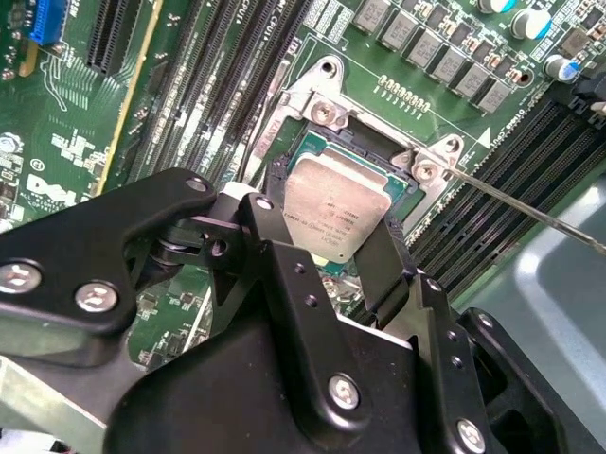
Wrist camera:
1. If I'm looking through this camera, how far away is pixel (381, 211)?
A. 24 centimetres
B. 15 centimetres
B.
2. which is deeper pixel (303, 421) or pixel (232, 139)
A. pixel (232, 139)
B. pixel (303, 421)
A.
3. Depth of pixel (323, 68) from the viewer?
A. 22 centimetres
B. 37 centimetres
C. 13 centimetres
C.
